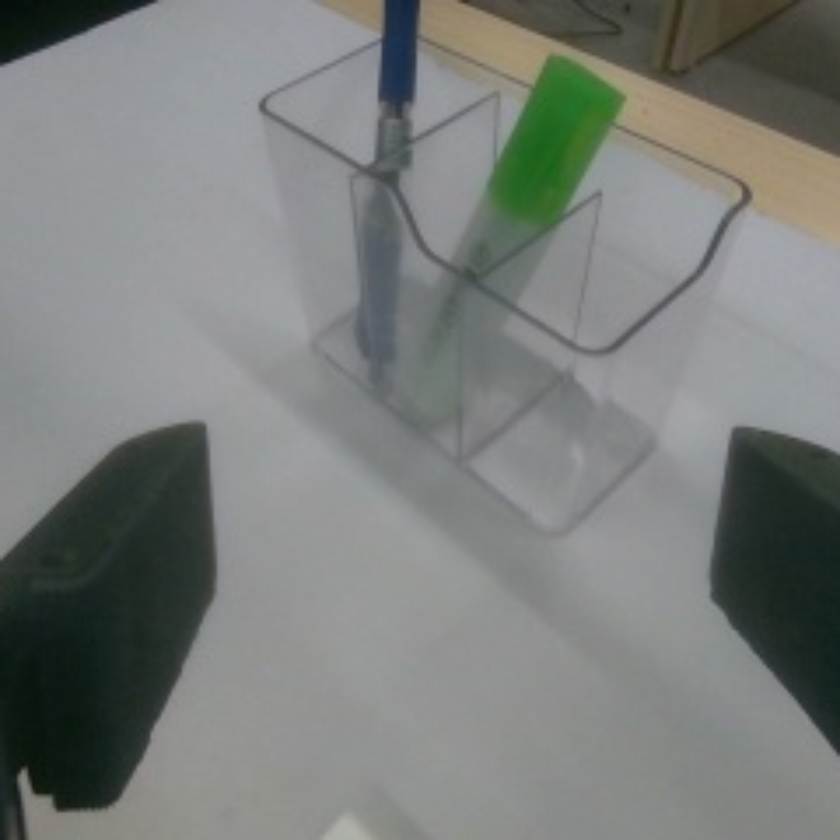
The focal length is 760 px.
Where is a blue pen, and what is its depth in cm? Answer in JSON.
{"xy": [376, 232], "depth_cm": 21.1}
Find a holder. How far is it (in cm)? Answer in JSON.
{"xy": [516, 355], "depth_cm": 19.6}
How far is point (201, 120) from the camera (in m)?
0.404
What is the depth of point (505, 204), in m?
0.219
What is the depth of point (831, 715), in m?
0.080
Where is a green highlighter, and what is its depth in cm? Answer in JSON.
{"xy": [572, 106], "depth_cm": 19.8}
